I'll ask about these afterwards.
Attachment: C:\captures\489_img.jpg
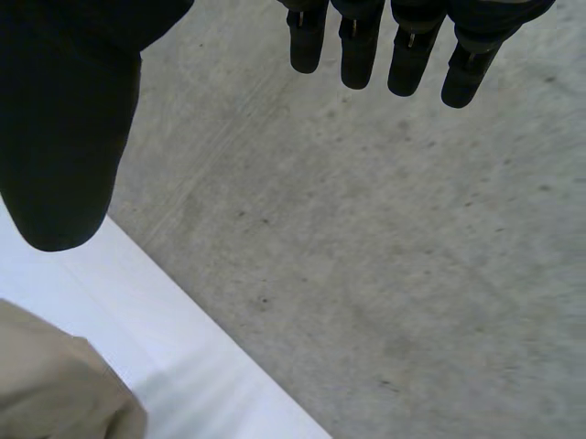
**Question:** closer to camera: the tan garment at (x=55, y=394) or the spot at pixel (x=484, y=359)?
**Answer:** Closer: the tan garment at (x=55, y=394)

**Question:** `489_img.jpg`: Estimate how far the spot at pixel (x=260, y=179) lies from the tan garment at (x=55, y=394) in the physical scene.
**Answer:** I'd say 425 mm.

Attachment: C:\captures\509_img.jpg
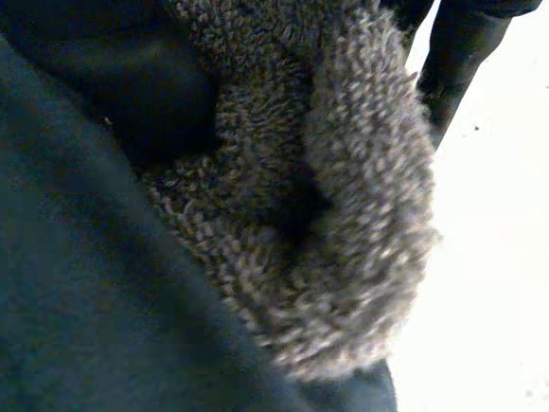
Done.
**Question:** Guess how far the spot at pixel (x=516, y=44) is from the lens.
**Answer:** Maybe 500 mm.

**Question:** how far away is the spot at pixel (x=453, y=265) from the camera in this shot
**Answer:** Roughly 499 mm from the viewpoint.

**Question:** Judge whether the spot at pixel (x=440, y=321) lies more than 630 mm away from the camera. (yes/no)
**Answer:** no

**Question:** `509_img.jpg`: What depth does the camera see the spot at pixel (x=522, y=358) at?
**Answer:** Looks like 488 mm.

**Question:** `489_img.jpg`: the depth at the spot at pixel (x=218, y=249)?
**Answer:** Around 560 mm.

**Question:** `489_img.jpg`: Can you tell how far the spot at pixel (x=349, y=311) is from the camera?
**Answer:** 512 mm, roughly.

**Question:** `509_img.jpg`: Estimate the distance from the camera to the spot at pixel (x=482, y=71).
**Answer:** 503 mm, roughly.

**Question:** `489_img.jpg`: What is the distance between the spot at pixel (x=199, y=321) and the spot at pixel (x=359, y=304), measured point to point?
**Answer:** Looks like 230 mm.

